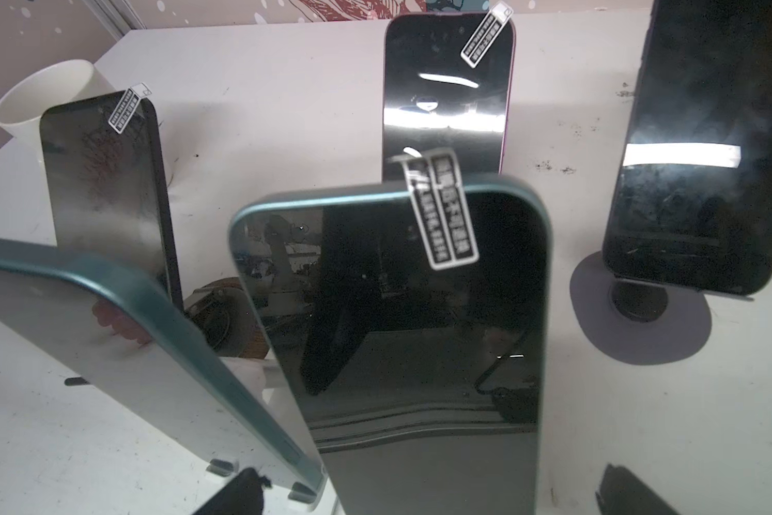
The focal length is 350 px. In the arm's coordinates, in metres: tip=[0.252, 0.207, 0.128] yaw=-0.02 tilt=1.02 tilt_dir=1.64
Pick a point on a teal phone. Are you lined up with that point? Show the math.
Teal phone: at (87, 306)
Where the gripper would land, going straight down: (463, 498)
Error right in the image ≈ -0.073 m
Error up in the image ≈ 0.032 m
Image right, in the arm's axes = (cos(yaw), sin(yaw)) = (cos(-0.02), sin(-0.02)) = (1.000, -0.020)
Image up, in the arm's axes = (-sin(yaw), cos(yaw)) = (0.020, 1.000)
Move = error right * image right + error up * image up = -0.073 * (1.000, -0.020) + 0.032 * (0.020, 1.000) = (-0.072, 0.033) m
Goal = tip + move = (0.252, 0.207) + (-0.072, 0.033) = (0.180, 0.240) m
Length of the move = sqrt((-0.072)^2 + 0.033^2) = 0.079 m
Lined up (within 0.02 m)? 0.079 >= 0.02, so no
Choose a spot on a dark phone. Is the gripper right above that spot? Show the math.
Dark phone: at (445, 102)
Where the gripper would land, going straight down: (463, 498)
Error right in the image ≈ 0.007 m (measured parallel to the ground, though from here the point appears left of the landing spot)
Error up in the image ≈ 0.173 m
Image right, in the arm's axes = (cos(yaw), sin(yaw)) = (cos(-0.02), sin(-0.02)) = (1.000, -0.020)
Image up, in the arm's axes = (-sin(yaw), cos(yaw)) = (0.020, 1.000)
Move = error right * image right + error up * image up = 0.007 * (1.000, -0.020) + 0.173 * (0.020, 1.000) = (0.010, 0.173) m
Goal = tip + move = (0.252, 0.207) + (0.010, 0.173) = (0.262, 0.380) m
Length of the move = sqrt(0.010^2 + 0.173^2) = 0.173 m
Lined up (within 0.02 m)? 0.173 >= 0.02, so no
